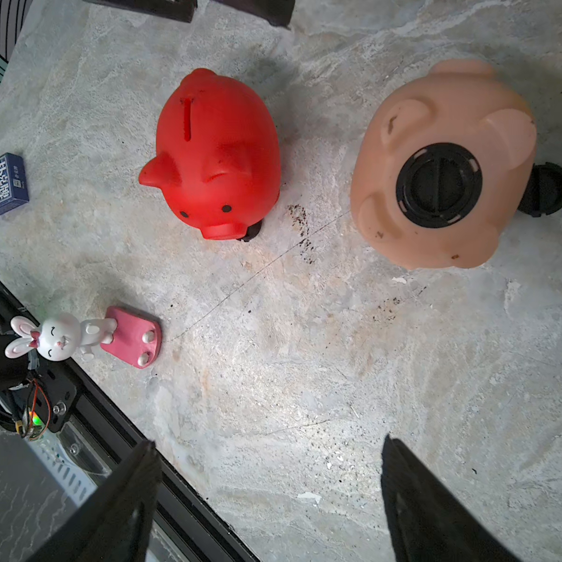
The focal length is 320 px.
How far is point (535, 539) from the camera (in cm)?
24.3
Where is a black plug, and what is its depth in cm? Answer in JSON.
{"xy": [439, 186], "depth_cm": 18.1}
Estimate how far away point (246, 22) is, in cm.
32.5
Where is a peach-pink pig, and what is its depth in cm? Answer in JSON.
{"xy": [439, 122], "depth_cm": 17.3}
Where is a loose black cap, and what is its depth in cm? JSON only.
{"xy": [543, 190], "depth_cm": 23.7}
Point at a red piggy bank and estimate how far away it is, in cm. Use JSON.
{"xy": [217, 151], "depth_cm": 22.4}
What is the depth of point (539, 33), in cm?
24.7
